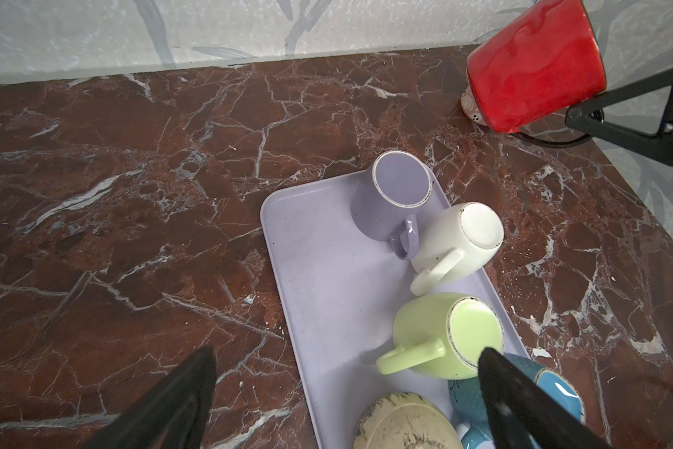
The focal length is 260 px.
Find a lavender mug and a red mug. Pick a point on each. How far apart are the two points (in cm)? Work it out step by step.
Lavender mug: at (393, 191), depth ≈ 29.5 cm
Red mug: at (535, 70), depth ≈ 21.1 cm
Gap across the image ≈ 13.2 cm
Depth gap = 29.5 - 21.1 = 8.4 cm
Straight-line distance = √(gap across the image² + depth gap²) = √(13.2² + 8.4²) = 15.6 cm
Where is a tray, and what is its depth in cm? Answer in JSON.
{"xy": [344, 280], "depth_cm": 33.1}
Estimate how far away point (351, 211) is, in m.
0.37
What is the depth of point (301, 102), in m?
0.43
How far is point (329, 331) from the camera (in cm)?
30.3
